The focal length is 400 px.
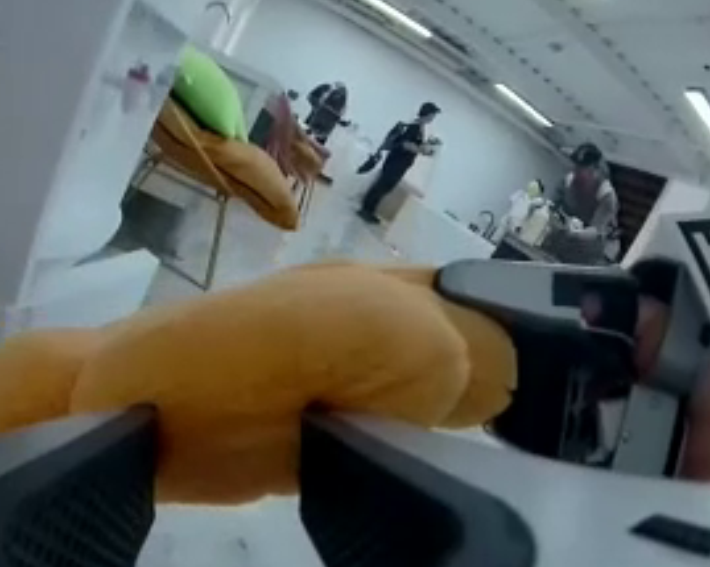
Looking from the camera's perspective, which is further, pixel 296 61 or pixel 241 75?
pixel 296 61

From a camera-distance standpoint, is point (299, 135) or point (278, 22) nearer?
point (299, 135)

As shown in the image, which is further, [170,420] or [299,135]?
[299,135]

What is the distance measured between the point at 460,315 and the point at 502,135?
6.859m

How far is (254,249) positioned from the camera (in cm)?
211.6

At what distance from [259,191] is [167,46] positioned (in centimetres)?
58.6

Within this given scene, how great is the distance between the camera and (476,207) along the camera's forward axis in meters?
6.462

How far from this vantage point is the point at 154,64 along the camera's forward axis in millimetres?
380

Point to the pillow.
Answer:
[270, 354]

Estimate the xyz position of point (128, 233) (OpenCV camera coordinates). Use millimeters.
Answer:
(-889, -187, 1392)

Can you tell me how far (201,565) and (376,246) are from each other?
3.555 meters

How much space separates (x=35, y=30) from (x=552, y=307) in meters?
0.427

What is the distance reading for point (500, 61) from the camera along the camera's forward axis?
5.034 metres

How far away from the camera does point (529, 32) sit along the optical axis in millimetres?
4176

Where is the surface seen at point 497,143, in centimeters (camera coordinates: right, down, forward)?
(233.6, -212.5, 626.8)

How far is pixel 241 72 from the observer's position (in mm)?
1247

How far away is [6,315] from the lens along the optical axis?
316 mm

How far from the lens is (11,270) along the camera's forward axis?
0.300 metres
